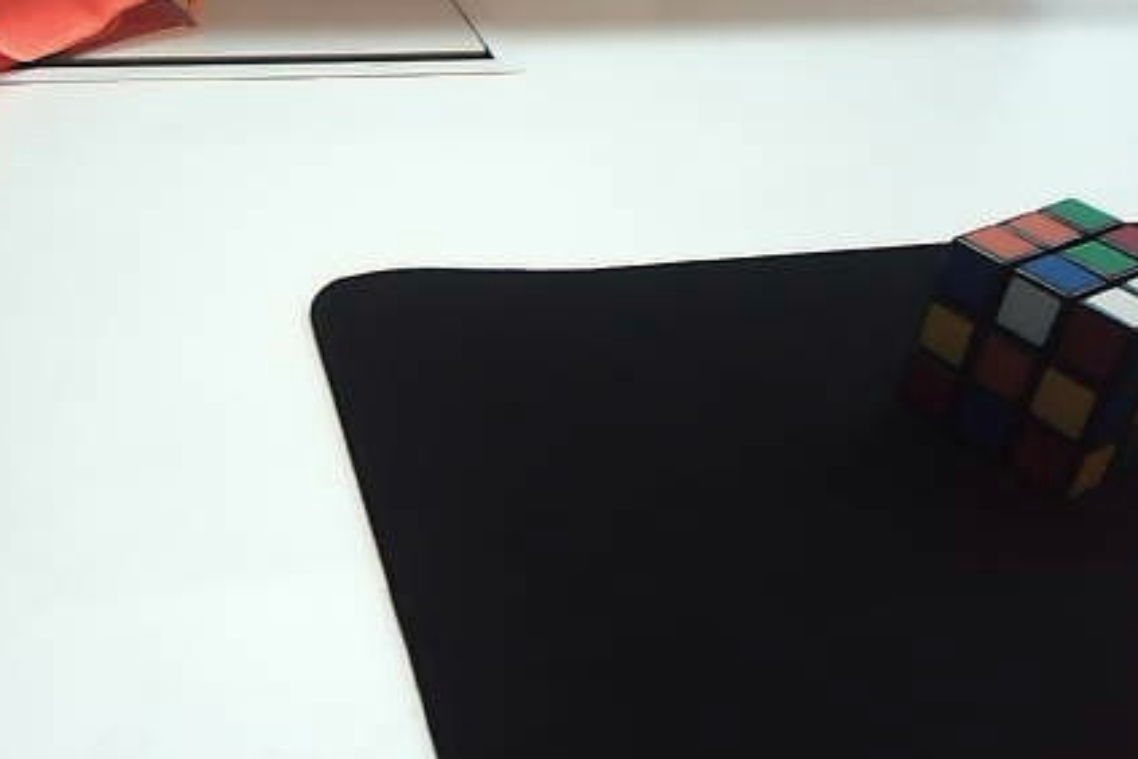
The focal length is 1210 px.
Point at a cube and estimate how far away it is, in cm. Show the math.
Position in the image: (1074, 325)
Opposite edges: (995, 455), (1129, 226)
Apparent span = sqrt((1129 - 995)^2 + (455 - 226)^2) = 265 px
Actual span: about 7.7 cm
Distance = focal length * actual span / apparent span = 1210 * 7.7 / 265 = 35.2 cm
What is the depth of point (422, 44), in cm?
62.6
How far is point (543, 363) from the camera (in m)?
0.386
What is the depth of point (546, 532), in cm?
32.1
